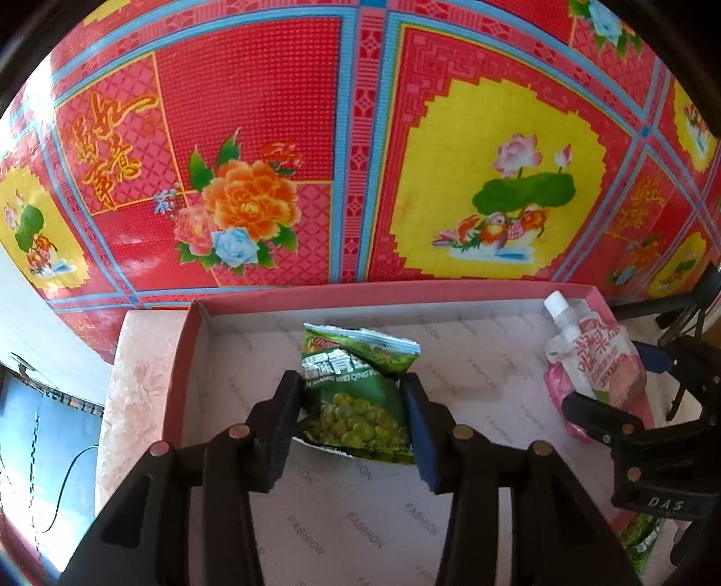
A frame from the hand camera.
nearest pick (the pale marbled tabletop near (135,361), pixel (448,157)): pixel (448,157)
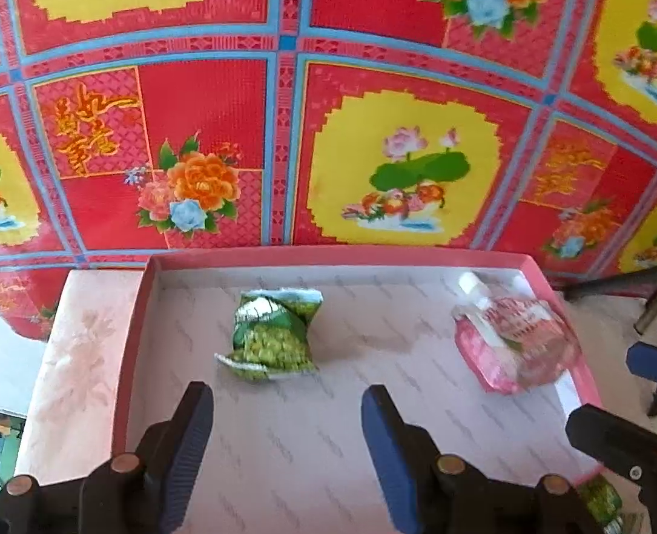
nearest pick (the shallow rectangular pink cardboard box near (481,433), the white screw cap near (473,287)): the shallow rectangular pink cardboard box
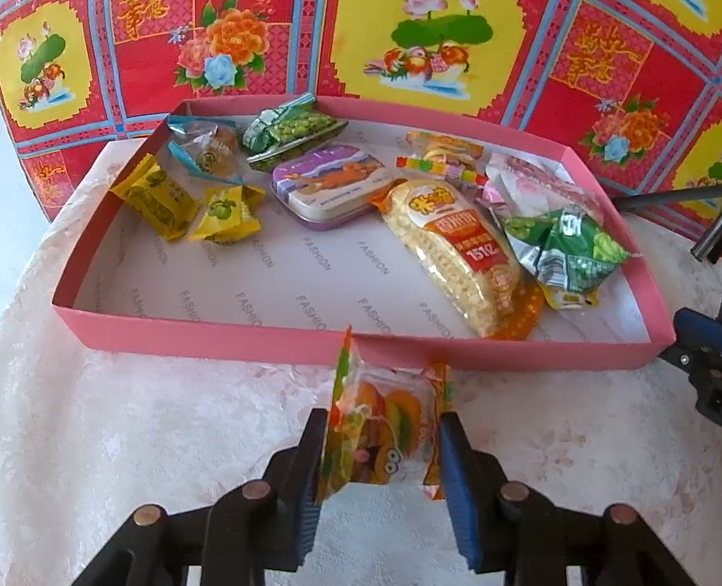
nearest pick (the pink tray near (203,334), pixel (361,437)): pixel (361,437)
